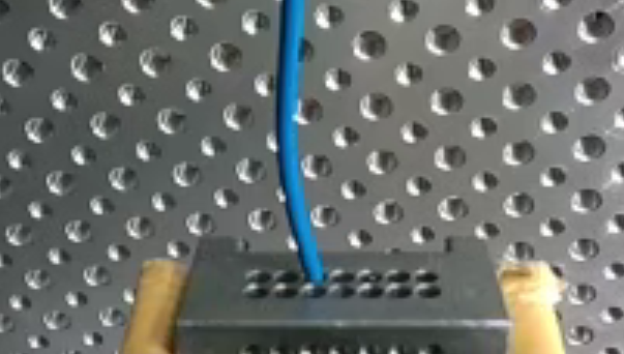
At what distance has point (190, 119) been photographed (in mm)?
273

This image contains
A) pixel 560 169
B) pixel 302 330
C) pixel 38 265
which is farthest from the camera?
pixel 38 265

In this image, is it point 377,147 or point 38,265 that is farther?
point 38,265

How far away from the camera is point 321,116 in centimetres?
26.9

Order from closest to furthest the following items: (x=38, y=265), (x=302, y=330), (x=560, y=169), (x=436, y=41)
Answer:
(x=302, y=330), (x=436, y=41), (x=560, y=169), (x=38, y=265)

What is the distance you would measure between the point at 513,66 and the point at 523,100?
0.044 feet

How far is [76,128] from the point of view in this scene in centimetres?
27.7

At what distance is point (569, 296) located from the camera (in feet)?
1.01

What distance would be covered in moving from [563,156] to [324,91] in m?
0.07

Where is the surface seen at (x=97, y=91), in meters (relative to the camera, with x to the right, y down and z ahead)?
(-0.061, -0.024, 0.269)

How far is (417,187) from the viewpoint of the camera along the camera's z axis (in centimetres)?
28.6

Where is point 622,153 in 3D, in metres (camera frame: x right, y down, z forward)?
(0.090, -0.007, 0.270)

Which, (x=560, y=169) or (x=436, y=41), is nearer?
(x=436, y=41)

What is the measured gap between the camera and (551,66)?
10.06 inches

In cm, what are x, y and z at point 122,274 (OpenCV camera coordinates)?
(-6.3, 3.3, 31.4)

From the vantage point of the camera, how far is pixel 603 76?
10.00 inches

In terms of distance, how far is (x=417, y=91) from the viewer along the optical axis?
26.1cm

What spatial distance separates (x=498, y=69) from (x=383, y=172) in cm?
4.8

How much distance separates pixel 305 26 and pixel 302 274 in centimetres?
14.3

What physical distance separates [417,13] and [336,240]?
0.08 meters

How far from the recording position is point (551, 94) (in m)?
0.26

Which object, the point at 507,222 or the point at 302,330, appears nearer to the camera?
the point at 302,330
